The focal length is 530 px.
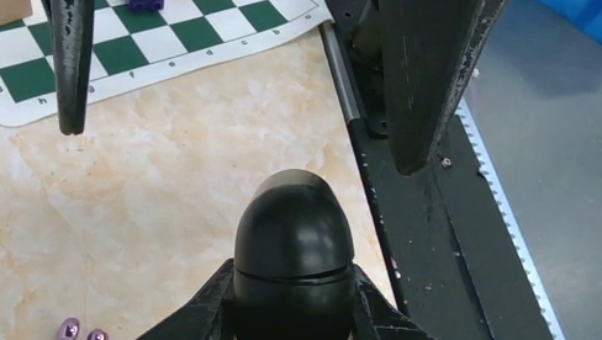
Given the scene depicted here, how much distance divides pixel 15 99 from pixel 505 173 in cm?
41.9

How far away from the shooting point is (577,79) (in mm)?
609

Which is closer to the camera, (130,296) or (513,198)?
(130,296)

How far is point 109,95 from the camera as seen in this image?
1.400 feet

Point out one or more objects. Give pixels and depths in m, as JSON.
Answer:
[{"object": "black case", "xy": [292, 222], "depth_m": 0.097}]

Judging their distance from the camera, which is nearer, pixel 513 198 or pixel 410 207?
pixel 410 207

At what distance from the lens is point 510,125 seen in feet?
1.76

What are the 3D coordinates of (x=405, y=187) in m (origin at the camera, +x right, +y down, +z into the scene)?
(0.088, 0.016, 0.454)

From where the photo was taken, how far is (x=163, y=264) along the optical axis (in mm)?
360

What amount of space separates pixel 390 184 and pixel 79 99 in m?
0.36

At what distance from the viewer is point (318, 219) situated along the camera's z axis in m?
0.10

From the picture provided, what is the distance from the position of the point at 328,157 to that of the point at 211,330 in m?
0.36

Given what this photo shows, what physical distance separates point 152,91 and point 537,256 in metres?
0.35

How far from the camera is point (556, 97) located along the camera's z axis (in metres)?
0.58

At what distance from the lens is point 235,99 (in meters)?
0.46

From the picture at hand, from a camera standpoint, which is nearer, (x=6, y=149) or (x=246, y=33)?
(x=6, y=149)

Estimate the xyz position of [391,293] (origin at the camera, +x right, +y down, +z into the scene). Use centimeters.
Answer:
(6.8, 9.3, 39.7)

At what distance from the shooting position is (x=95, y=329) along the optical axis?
0.32 metres
